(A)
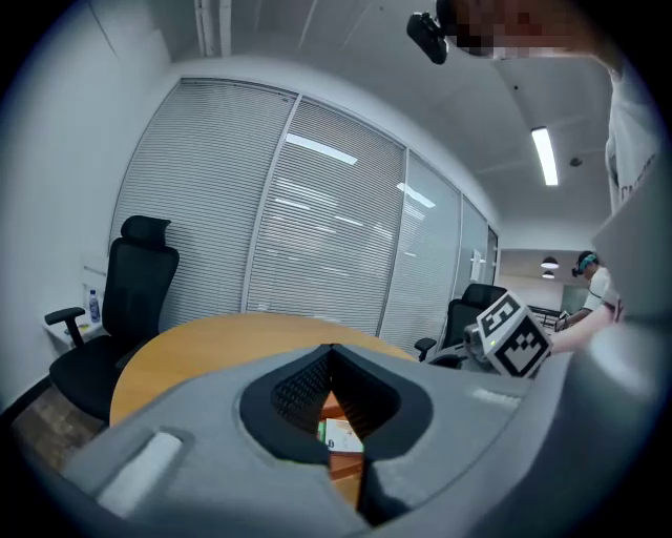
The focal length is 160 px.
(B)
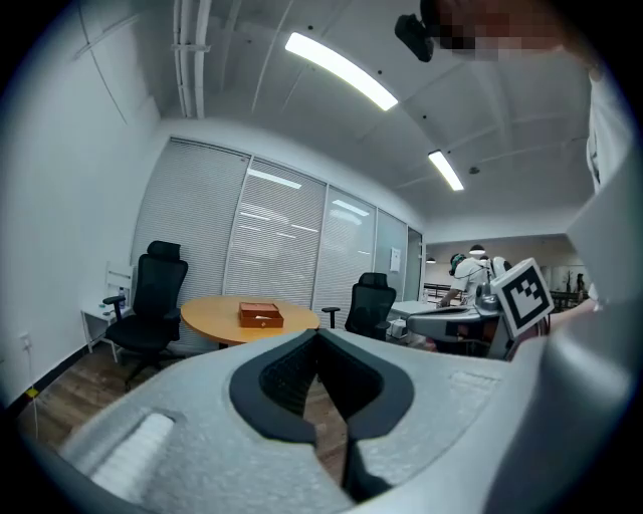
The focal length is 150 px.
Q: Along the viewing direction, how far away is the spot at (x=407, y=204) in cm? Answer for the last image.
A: 336 centimetres, roughly.
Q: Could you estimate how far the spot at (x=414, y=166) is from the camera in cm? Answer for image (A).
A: Somewhere near 138 centimetres.
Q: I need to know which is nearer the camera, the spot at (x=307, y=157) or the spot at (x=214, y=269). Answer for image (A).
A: Looks like the spot at (x=214, y=269).
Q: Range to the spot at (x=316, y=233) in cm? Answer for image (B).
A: Estimated at 207 centimetres.
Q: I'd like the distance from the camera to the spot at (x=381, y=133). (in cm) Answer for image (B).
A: Roughly 221 centimetres from the viewpoint.
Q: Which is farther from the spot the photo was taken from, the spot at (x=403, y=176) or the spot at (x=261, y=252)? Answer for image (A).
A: The spot at (x=403, y=176) sits farther back.
